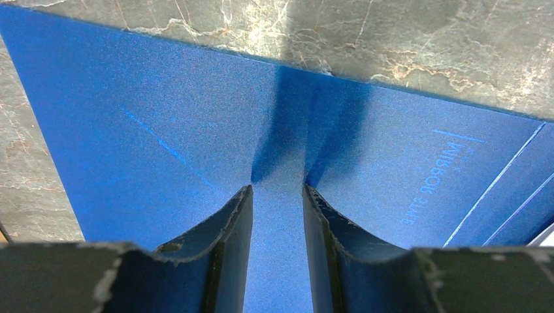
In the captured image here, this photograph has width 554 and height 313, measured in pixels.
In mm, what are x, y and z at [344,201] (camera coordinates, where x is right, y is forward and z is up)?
(33, 151, -23)

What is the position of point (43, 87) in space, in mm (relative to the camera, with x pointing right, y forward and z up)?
(-120, 141, 36)

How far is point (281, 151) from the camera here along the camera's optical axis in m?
0.14

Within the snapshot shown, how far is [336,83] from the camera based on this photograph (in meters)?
0.12

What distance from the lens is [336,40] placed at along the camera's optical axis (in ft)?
0.35

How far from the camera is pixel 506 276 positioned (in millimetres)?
32

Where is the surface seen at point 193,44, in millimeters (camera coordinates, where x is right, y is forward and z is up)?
(-37, 117, 47)

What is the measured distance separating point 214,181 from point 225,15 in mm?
86

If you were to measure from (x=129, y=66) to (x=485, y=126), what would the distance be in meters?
0.15

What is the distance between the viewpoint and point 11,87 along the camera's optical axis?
0.15m

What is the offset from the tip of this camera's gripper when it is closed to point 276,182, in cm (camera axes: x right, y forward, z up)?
(-0.1, 0.2, 0.5)

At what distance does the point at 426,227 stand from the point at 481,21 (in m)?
0.10

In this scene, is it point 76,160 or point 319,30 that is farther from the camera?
point 76,160

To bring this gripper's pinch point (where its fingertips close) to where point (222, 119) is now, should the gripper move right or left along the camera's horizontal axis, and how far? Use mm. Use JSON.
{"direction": "left", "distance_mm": 26}

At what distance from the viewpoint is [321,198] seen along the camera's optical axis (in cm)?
12.3

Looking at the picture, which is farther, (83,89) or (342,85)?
(83,89)

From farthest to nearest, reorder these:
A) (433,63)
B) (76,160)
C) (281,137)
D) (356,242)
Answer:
(76,160) → (281,137) → (433,63) → (356,242)

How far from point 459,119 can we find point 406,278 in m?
0.10

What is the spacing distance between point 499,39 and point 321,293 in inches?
4.12

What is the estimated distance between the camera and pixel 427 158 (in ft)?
0.42

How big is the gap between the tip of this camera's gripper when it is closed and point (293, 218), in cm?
2.5

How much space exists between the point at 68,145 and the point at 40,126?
0.02 m

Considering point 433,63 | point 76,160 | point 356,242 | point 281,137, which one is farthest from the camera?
point 76,160

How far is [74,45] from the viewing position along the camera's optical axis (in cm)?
12.5

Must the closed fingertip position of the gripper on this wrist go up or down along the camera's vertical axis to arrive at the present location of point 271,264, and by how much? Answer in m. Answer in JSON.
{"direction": "down", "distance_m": 0.055}

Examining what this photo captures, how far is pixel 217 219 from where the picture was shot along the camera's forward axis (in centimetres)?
9.8

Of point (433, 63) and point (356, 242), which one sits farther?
point (433, 63)
